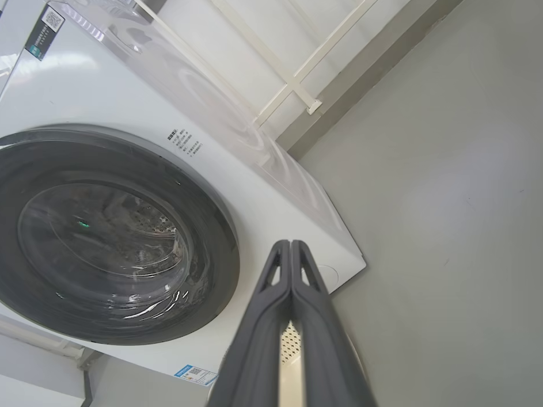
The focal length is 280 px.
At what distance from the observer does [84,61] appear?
389 millimetres

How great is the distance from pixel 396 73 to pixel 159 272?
1.144 m

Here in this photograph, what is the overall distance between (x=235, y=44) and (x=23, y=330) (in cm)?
212.7

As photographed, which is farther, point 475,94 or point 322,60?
point 322,60

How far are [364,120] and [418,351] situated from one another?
2.920 ft

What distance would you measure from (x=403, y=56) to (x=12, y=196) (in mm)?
1351

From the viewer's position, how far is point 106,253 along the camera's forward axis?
1.893 feet

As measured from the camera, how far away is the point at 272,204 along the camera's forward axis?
0.523 m

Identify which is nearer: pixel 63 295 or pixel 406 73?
pixel 63 295

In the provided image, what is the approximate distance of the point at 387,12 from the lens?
4.260 ft

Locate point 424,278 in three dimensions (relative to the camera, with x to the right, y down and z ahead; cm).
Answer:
(30.2, 14.9, 52.8)

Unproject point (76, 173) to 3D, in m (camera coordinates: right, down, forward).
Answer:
(-0.294, -0.045, 0.430)

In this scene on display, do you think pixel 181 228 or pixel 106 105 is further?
pixel 181 228

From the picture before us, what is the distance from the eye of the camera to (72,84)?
40.0 cm

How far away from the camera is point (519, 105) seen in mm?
608

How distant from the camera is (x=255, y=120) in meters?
1.385

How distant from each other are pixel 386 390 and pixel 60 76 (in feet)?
2.302

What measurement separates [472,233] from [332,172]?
579 millimetres

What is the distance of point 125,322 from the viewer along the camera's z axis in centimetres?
60.2

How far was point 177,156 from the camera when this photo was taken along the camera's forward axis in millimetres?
462

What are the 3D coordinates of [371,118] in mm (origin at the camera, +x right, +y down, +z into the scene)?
(381, -324, 1079)

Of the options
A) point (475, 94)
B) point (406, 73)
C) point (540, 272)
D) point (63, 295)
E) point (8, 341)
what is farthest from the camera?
point (8, 341)

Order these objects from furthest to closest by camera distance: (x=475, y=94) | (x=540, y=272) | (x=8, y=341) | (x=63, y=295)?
(x=8, y=341) > (x=475, y=94) > (x=63, y=295) > (x=540, y=272)
